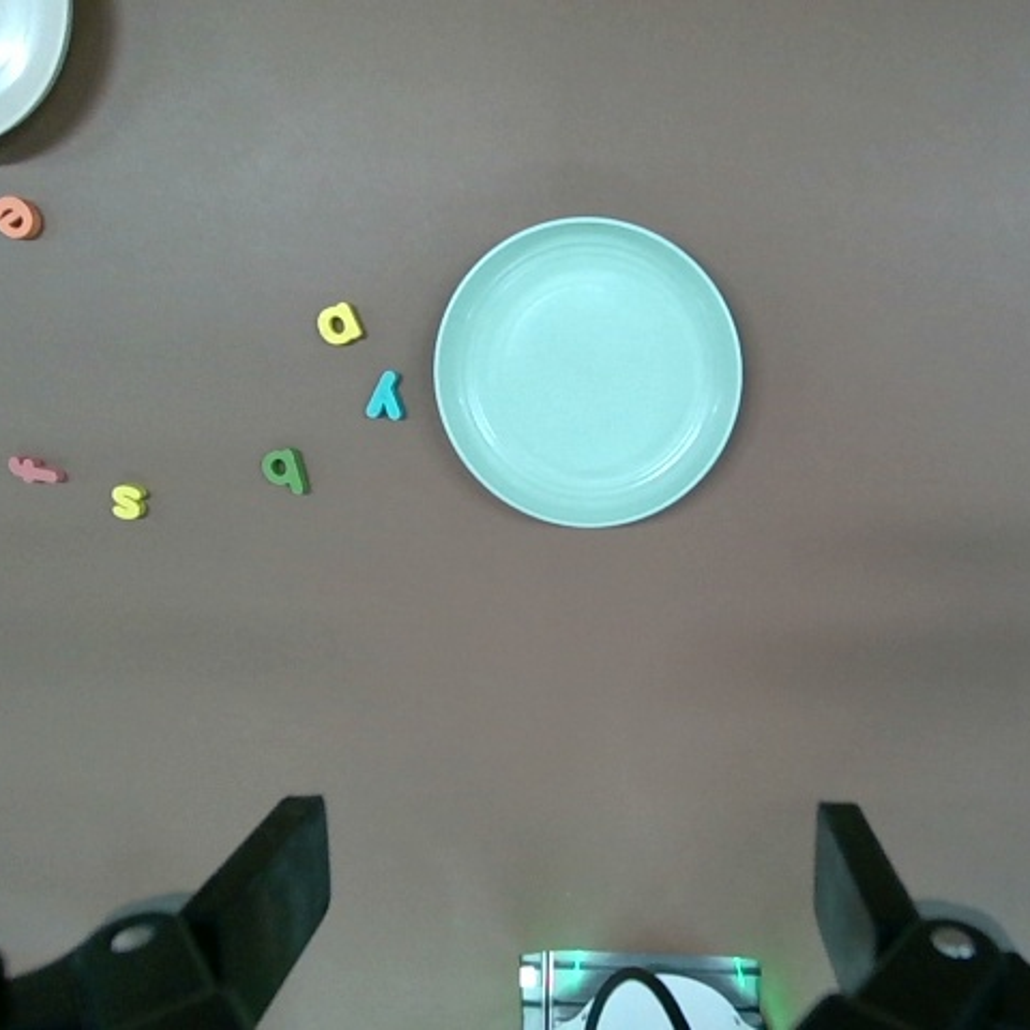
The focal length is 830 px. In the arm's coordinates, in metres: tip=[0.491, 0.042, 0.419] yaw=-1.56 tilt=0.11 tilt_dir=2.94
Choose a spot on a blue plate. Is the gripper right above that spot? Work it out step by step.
Blue plate: pixel (589, 363)
Going straight down, the gripper lands at: (625, 471)
Offset right in the picture ~ -0.023 m
Offset up in the picture ~ 0.074 m
Picture right, in the arm's axes = (cos(yaw), sin(yaw)) = (cos(-1.56), sin(-1.56)) = (0.011, -1.000)
Picture up, in the arm's axes = (-sin(yaw), cos(yaw)) = (1.000, 0.011)
Move = offset right * picture right + offset up * picture up = -0.023 * (0.011, -1.000) + 0.074 * (1.000, 0.011) = (0.074, 0.024) m
Goal = tip + move = (0.491, 0.042) + (0.074, 0.024) = (0.565, 0.066) m
Distance to move = sqrt(0.074**2 + 0.024**2) = 0.078 m
Lined up (within 0.02 m)? 0.078 >= 0.02, so no
